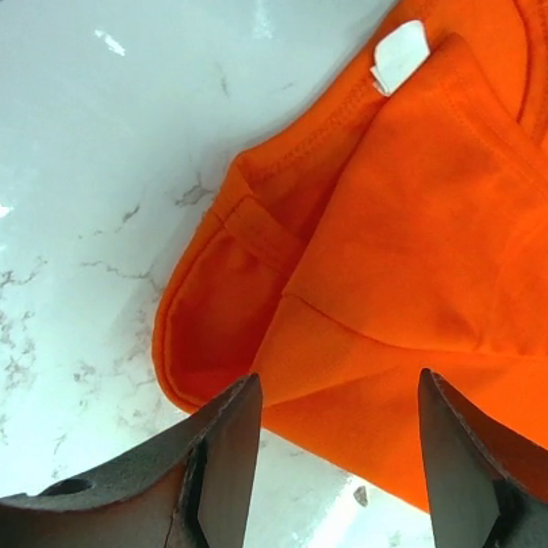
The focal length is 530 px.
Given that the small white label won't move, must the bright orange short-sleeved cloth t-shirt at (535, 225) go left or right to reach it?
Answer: left
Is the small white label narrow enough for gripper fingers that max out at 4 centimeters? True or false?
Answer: true
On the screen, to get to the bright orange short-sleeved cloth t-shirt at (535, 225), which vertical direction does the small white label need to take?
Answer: down
